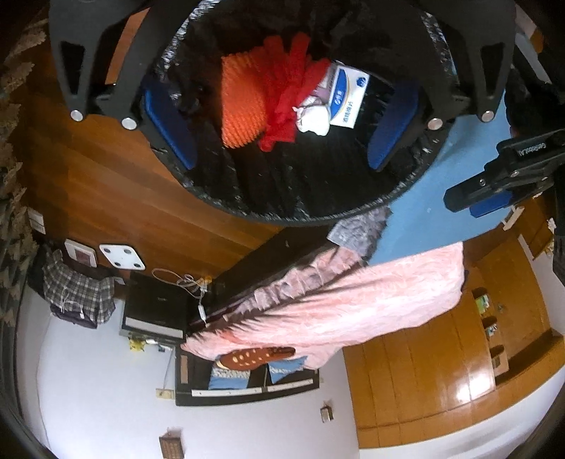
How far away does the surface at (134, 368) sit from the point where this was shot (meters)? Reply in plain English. 1.15 m, roughly.
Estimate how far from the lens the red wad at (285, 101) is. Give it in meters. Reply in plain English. Looks like 0.26 m.
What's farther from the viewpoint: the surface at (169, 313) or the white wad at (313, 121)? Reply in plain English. That's the surface at (169, 313).
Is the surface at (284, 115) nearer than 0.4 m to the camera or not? Yes.
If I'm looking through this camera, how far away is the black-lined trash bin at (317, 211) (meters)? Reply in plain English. I'd estimate 0.32 m.
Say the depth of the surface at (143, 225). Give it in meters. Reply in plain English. Roughly 0.99 m from the viewpoint.
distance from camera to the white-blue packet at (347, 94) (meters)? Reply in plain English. Around 0.27 m.
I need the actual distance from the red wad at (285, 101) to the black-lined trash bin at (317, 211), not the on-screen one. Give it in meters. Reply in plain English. Approximately 0.17 m.
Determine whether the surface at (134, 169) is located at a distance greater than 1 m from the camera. No.
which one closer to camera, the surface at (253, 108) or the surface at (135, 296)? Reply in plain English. The surface at (253, 108) is nearer the lens.
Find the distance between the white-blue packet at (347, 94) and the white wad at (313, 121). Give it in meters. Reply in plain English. 0.07 m or so.
